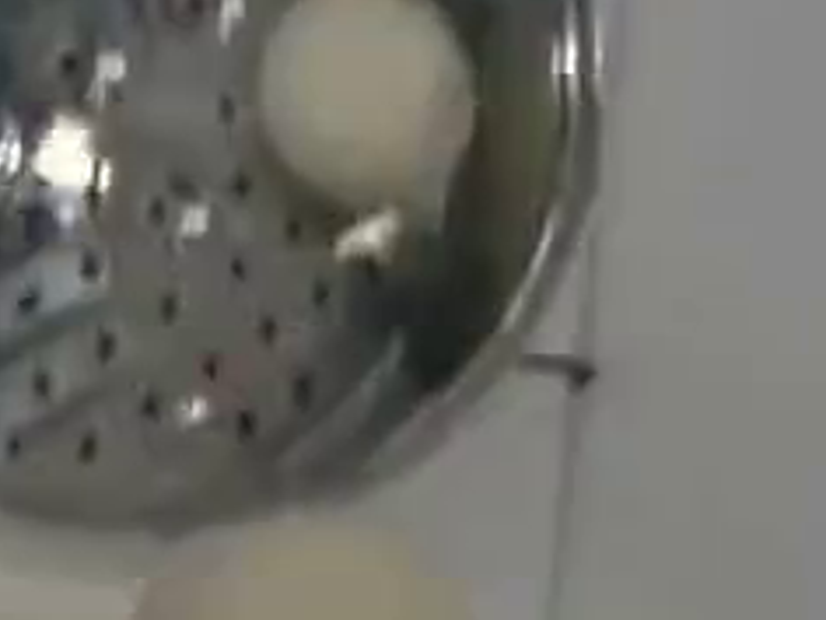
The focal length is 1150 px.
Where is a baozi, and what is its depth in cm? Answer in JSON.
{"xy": [362, 85], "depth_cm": 35.5}
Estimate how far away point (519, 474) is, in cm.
58.4
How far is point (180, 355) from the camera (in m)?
0.356
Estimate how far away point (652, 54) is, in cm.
62.3
